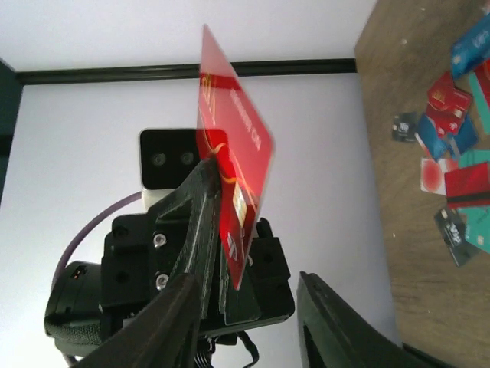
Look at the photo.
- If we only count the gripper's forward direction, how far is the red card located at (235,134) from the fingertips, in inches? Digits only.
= 0.6
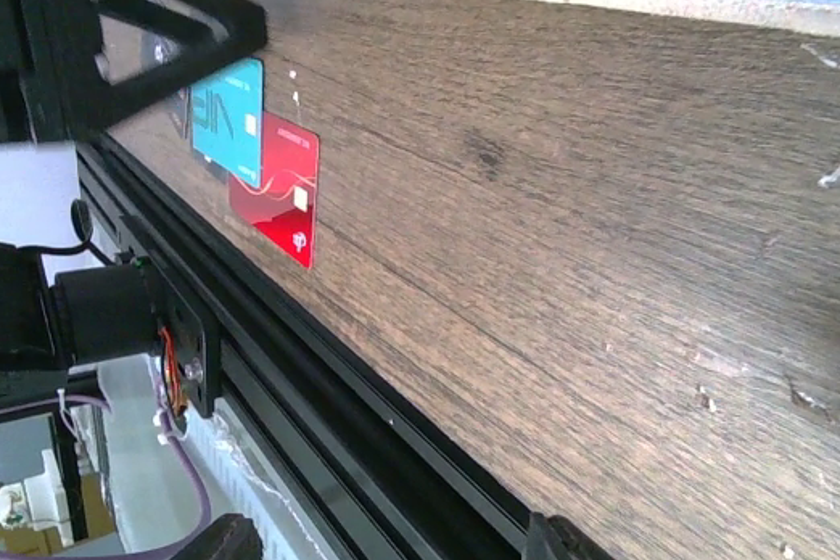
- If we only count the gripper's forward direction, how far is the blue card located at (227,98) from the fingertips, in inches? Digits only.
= 9.4
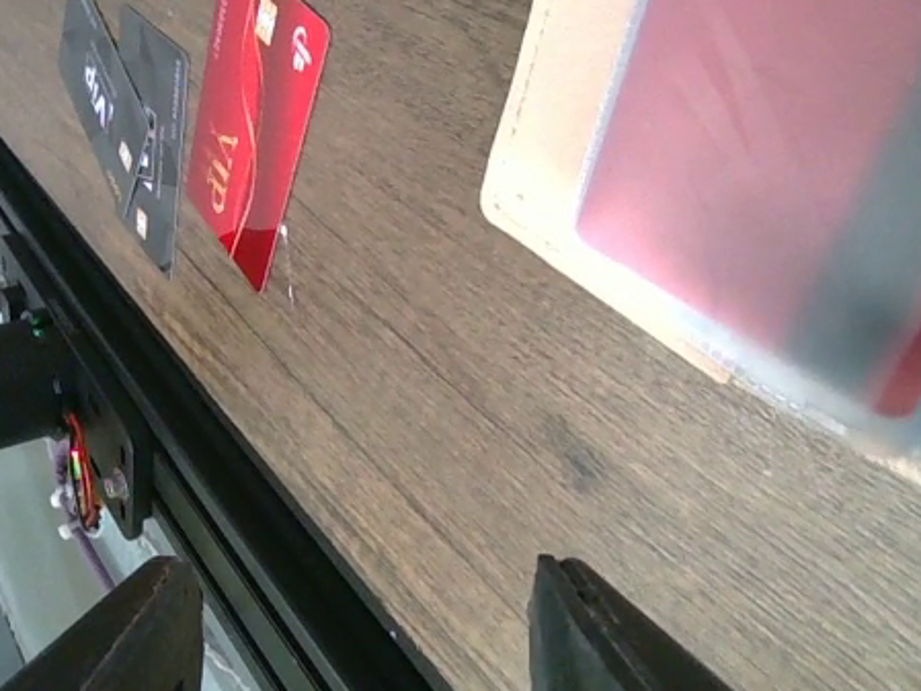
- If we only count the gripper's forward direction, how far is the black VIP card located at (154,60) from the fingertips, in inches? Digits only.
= 8.2
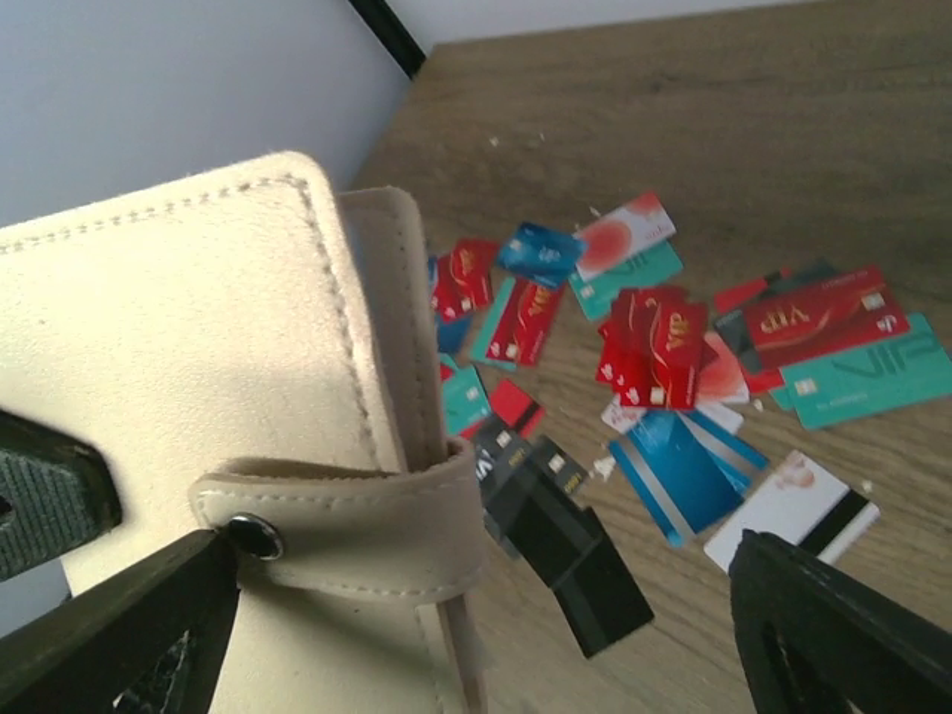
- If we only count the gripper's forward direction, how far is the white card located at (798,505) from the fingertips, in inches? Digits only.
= 8.1
